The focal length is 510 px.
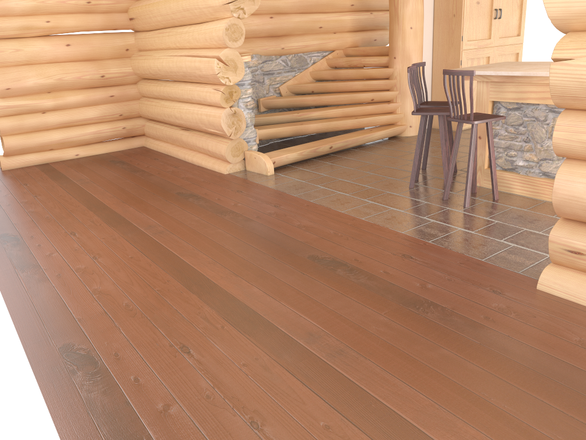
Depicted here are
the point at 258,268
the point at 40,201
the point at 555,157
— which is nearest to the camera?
the point at 258,268

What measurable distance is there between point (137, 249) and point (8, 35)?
5.30 m

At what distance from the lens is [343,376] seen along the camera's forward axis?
2.70 m

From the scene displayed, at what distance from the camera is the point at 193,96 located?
7244 mm

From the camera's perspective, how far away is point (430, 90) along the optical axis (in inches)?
353

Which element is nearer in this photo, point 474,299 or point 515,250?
point 474,299

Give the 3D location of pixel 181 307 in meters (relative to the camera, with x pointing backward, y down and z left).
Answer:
(-3.52, 0.61, 0.78)

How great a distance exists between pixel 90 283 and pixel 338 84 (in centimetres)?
584

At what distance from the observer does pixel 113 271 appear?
13.7ft

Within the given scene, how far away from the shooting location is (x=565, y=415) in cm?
233

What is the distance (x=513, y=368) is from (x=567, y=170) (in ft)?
4.37

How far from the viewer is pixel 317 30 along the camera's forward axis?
8680mm

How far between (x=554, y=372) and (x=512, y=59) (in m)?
8.01

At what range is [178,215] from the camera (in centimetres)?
542

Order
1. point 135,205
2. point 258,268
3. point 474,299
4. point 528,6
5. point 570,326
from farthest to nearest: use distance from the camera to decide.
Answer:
1. point 528,6
2. point 135,205
3. point 258,268
4. point 474,299
5. point 570,326

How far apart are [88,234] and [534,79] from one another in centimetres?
459

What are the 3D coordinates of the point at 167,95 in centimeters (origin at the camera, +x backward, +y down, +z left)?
(-799, -195, 197)

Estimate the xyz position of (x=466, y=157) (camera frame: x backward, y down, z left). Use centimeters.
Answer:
(-695, -85, -238)

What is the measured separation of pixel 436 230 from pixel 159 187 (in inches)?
144

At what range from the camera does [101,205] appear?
19.5 feet

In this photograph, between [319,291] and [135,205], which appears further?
[135,205]

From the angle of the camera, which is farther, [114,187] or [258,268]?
[114,187]

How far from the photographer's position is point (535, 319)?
3091 mm
